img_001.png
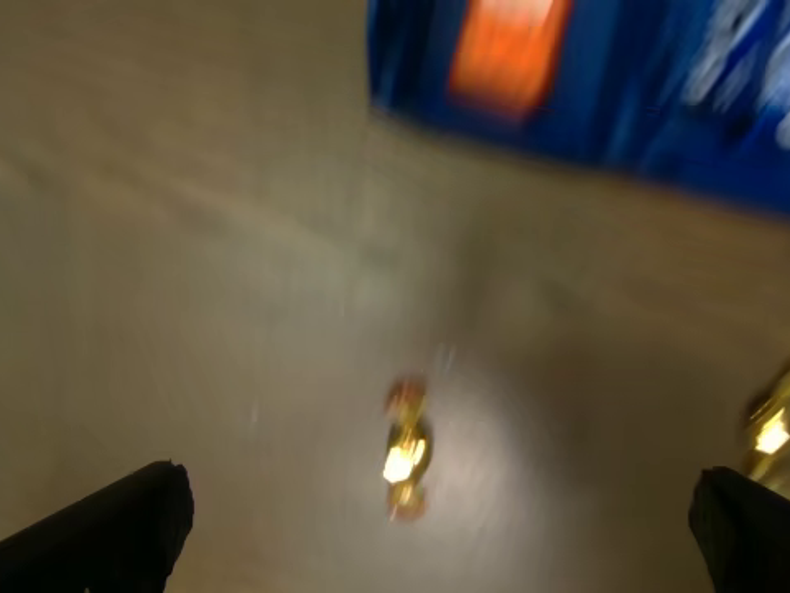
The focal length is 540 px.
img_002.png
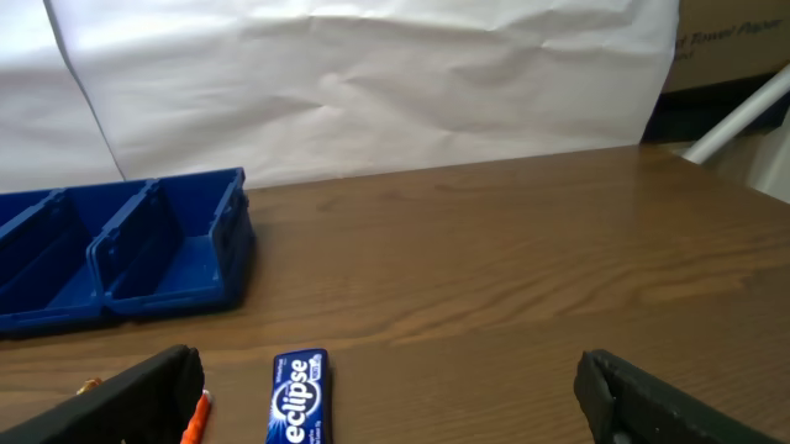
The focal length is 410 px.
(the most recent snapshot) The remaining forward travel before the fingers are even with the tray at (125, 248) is 23 cm.
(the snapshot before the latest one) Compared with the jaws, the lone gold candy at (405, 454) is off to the left.
